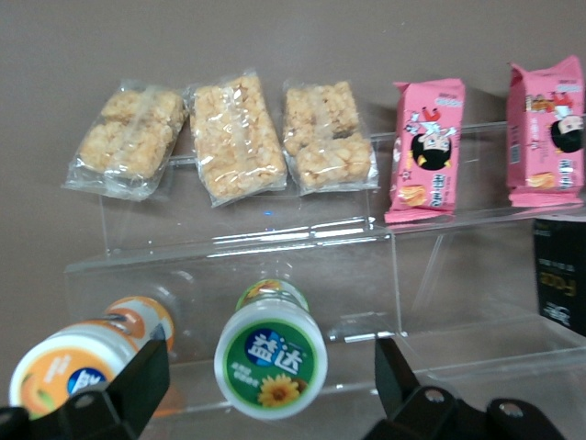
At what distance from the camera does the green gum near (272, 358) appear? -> Approximately 169 millimeters.
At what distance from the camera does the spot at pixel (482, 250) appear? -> Approximately 347 millimeters.
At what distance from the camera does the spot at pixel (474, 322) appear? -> Approximately 347 millimeters.
